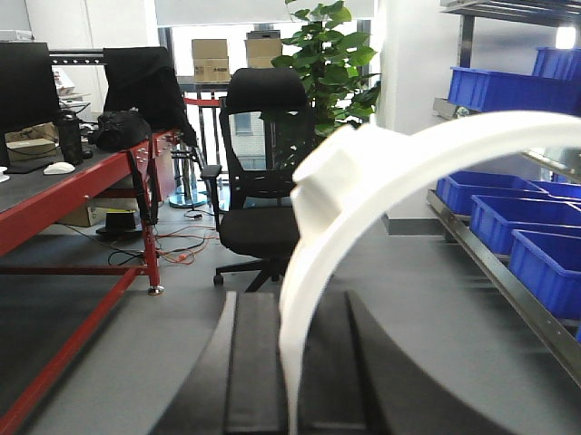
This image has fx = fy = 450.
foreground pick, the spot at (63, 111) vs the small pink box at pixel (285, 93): can't see any small pink box
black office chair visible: yes
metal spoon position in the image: no metal spoon in this image
